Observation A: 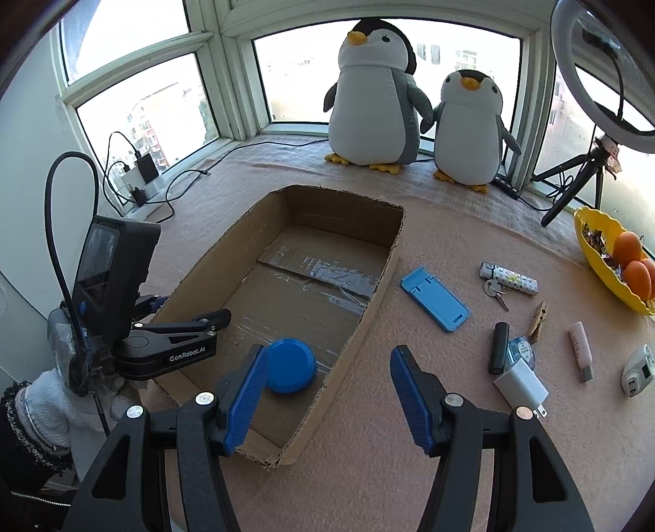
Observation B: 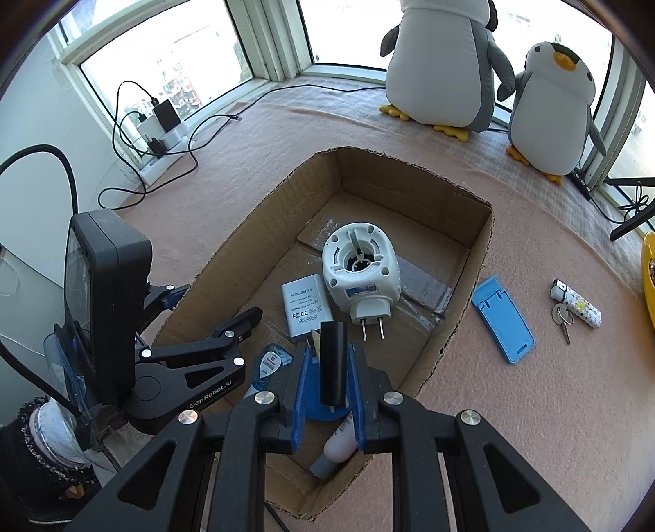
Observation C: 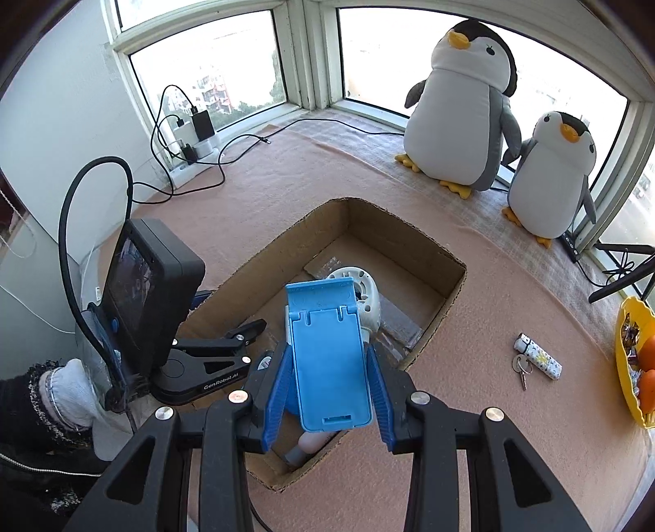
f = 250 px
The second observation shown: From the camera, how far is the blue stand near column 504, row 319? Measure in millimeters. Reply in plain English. I'd estimate 181 millimetres.
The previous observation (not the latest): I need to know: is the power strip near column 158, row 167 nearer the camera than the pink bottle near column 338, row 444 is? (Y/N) N
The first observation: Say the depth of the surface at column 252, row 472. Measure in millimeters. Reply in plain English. It's 165 millimetres away.
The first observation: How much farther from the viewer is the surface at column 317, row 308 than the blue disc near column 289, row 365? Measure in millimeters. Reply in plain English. Roughly 54 millimetres.
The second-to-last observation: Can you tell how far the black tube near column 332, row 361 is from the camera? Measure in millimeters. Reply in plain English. 121 millimetres, roughly.
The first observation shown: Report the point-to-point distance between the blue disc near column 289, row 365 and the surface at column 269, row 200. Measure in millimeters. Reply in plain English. I get 200 millimetres.
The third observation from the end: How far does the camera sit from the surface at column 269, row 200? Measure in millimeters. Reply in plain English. It's about 296 millimetres away.
